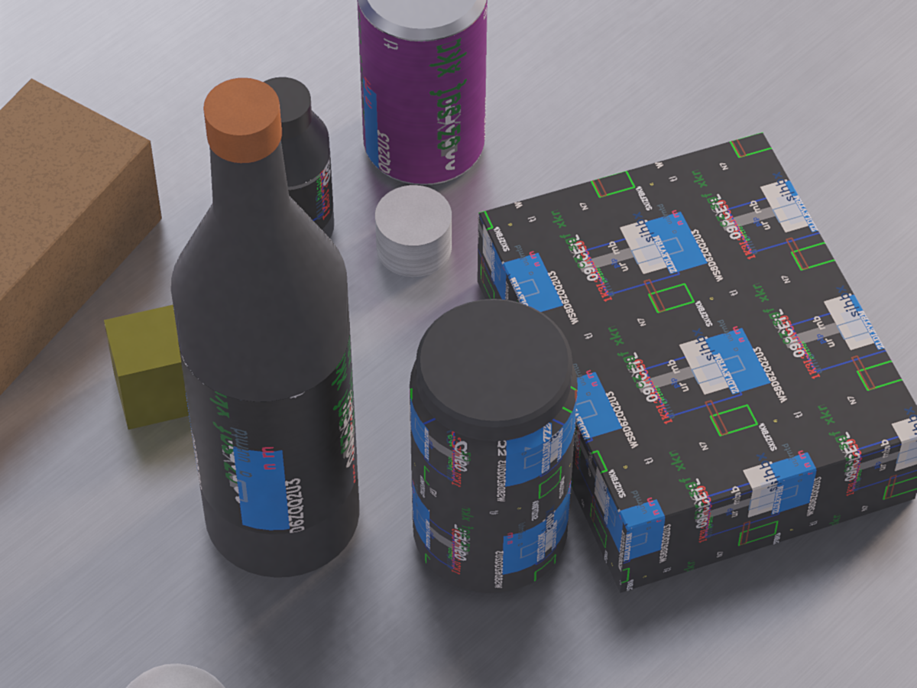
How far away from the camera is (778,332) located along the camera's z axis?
1.249 meters

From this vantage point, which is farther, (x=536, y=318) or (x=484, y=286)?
(x=484, y=286)

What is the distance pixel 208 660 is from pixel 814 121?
17.96 inches

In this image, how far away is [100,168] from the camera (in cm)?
129.9

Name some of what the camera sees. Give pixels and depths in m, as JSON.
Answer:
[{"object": "jar", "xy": [492, 444], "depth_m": 1.127}, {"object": "cylinder", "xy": [413, 231], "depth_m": 1.326}]

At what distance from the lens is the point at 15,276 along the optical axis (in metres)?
1.260

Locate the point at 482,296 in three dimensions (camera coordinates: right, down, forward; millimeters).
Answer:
(12, -25, 1335)

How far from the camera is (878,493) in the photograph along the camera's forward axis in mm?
1244

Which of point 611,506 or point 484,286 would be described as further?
point 484,286

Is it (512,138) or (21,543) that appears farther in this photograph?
(512,138)

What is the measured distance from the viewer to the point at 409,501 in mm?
1262

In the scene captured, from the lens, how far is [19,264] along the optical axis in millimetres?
1264

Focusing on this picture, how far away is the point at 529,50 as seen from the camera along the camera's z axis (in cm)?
143.5

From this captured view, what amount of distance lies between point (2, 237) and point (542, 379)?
308mm

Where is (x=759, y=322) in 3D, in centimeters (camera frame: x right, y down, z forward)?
(14.7, -1.1, 125.2)

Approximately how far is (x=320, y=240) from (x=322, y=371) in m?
0.061

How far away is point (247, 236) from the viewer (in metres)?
1.056

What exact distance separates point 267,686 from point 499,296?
236mm
